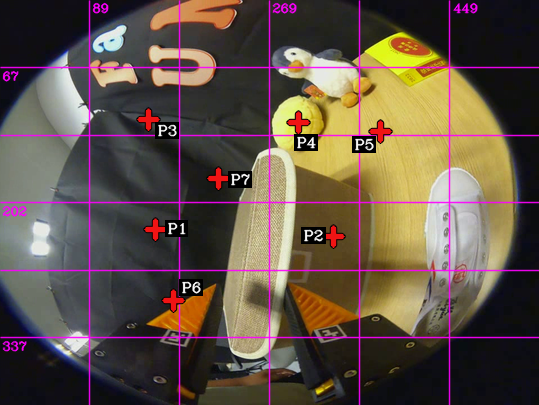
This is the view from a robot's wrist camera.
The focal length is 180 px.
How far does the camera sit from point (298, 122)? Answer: Roughly 16.2 in.
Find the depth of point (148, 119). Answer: Roughly 33.3 in.
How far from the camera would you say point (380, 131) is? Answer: Roughly 10.9 in.
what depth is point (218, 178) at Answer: Roughly 39.3 in.
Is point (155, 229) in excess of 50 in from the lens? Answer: No.
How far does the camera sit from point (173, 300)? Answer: Roughly 29.8 in.
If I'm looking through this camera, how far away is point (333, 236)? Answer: Roughly 8.6 in.
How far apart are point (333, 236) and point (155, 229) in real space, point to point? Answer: Roughly 34.9 in.
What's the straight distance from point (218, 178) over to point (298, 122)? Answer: Roughly 27.1 in.
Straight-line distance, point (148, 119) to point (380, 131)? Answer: Roughly 46.5 in.
